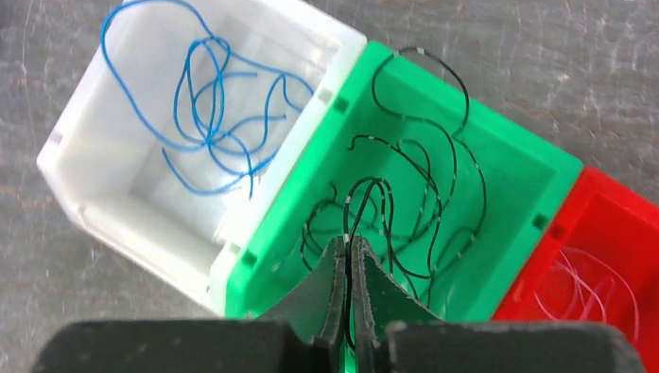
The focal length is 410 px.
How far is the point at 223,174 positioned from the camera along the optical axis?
288 mm

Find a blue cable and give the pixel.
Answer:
(210, 114)

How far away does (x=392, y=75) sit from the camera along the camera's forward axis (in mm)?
197

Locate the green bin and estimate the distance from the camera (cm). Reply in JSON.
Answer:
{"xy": [522, 173], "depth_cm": 21.4}

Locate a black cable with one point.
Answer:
(427,194)

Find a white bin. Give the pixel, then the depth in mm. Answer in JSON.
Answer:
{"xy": [68, 150], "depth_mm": 225}

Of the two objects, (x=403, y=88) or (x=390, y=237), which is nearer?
(x=403, y=88)

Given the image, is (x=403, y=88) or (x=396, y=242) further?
(x=396, y=242)

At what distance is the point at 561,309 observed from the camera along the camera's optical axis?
0.841 ft

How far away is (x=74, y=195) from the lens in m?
0.246

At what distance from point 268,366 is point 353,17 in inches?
11.14

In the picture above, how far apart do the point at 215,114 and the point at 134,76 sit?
0.062 meters

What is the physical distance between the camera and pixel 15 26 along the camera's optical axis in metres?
0.314

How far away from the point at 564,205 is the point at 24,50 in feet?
1.224

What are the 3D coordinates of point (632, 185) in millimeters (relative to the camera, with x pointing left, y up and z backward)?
(-201, 1, -258)

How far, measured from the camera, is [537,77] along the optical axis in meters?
0.267

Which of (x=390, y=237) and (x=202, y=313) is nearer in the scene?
(x=390, y=237)

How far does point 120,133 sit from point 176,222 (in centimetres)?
7.2

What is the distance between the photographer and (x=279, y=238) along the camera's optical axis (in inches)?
8.32

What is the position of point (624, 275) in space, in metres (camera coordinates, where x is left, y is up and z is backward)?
(-0.184, -0.055, -0.241)

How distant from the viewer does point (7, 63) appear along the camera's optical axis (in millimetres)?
314
